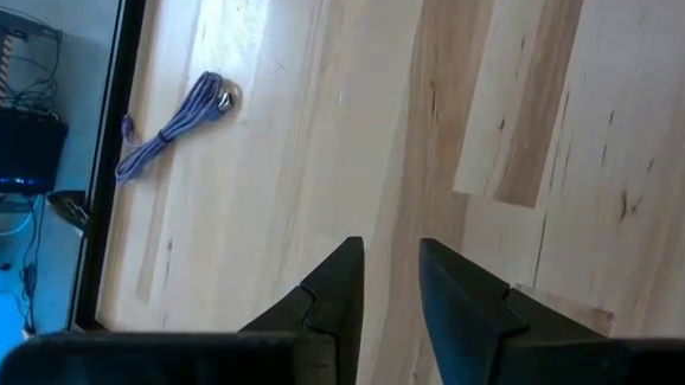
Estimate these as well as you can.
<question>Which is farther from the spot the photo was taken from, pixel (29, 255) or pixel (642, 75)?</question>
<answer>pixel (29, 255)</answer>
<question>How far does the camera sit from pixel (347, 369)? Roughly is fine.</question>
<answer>3 inches</answer>
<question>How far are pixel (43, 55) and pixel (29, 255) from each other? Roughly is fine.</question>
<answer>55 inches</answer>
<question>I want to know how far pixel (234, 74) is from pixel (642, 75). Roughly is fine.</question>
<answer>11 inches</answer>
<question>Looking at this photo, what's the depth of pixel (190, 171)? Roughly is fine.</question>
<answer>14 inches</answer>
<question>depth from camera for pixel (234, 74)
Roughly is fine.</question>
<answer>13 inches</answer>
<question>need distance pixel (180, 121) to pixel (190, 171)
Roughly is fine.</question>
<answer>2 inches</answer>
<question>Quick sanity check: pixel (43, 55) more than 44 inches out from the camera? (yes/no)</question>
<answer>yes</answer>
